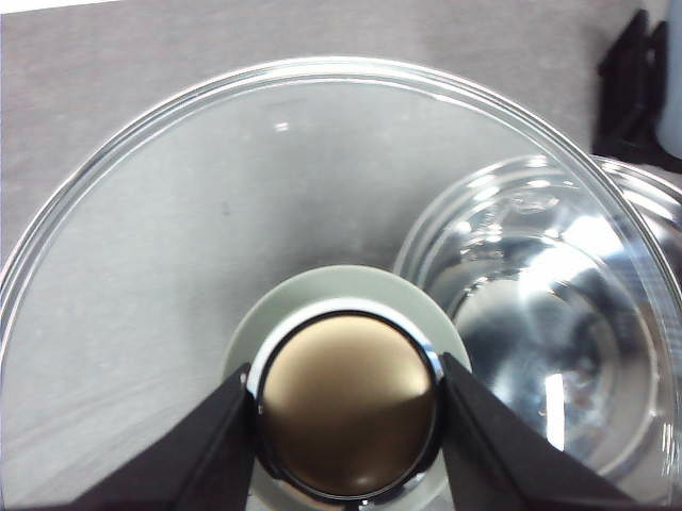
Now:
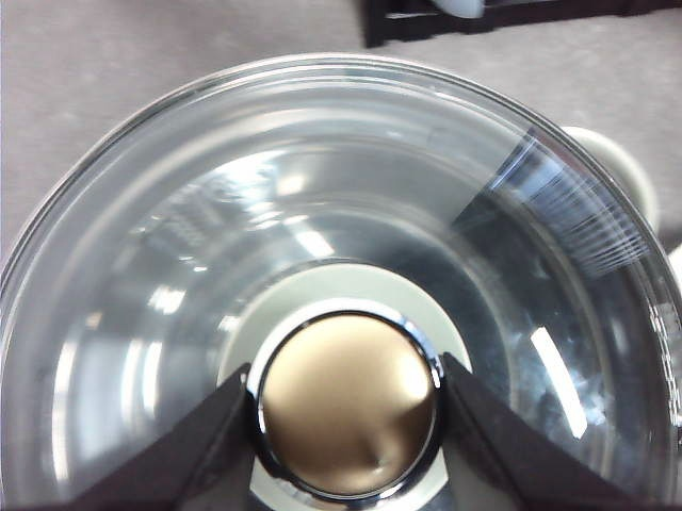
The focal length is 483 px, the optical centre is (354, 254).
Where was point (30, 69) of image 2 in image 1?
[372, 100]
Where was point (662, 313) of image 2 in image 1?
out of view
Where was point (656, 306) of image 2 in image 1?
out of view
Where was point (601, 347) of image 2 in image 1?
out of view
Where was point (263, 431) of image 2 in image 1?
moved
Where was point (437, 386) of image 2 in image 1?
moved
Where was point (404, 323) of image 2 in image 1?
moved
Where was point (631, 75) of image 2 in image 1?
out of view
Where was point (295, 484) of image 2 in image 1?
on the gripper
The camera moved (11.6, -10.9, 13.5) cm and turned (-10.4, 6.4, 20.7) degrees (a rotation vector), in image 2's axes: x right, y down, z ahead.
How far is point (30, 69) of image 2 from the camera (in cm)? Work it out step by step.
Same point in image 1: (372, 100)
Lens distortion: small
With the camera's turn undone = (372, 100) rotated by (10.4, -6.4, -20.7) degrees = (241, 10)
Parallax in x = 241 − 30 = 211 px
Pixels from centre = 241 − 354 = -113 px
Depth = (focal length × move right − pixels from centre × move ahead) ÷ parallax = (483 × 11.6 − (-113) × 13.5) ÷ 211 = (5602.8 − (-1525.5)) ÷ 211 = 7128.3 ÷ 211 = 33.8 cm
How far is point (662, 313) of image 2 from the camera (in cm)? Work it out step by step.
Same point in image 1: out of view, so can't triangulate
Depth by eye ≈ 17.4 cm
